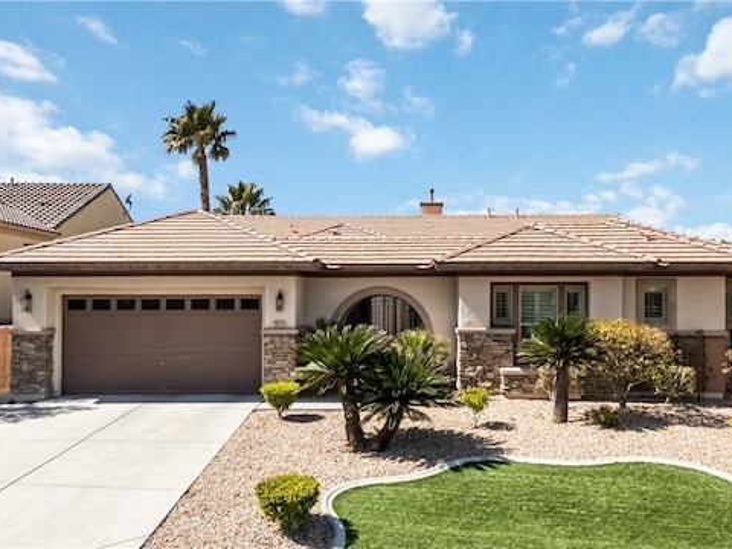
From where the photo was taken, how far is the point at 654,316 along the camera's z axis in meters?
14.7

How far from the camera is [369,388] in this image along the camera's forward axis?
9981 millimetres

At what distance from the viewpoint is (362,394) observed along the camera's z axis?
1000 cm

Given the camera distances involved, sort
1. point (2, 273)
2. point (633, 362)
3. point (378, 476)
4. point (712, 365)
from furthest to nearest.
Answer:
point (2, 273) → point (712, 365) → point (633, 362) → point (378, 476)

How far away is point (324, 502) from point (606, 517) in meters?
4.27

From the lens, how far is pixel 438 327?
15649 mm

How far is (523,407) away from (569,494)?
16.3 feet

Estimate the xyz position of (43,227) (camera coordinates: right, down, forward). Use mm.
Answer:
(-13808, -1996, 22351)

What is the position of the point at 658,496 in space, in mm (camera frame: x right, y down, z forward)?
(4764, 3616, 8089)

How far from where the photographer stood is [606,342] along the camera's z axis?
1193cm

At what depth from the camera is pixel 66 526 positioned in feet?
23.8

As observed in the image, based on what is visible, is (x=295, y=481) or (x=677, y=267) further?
(x=677, y=267)

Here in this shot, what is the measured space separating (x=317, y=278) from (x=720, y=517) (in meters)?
11.5

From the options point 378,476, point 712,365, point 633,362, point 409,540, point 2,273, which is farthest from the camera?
point 2,273

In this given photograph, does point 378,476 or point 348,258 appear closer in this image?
point 378,476

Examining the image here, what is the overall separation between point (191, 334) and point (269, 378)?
275cm

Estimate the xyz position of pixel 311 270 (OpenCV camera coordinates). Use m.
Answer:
(-1.57, -0.11, 14.93)

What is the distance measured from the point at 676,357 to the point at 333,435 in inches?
380

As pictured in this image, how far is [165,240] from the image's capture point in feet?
52.0

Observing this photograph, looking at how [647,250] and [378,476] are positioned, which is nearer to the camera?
[378,476]

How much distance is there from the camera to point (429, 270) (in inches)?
604

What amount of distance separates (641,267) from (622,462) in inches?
251

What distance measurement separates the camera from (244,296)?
50.0ft
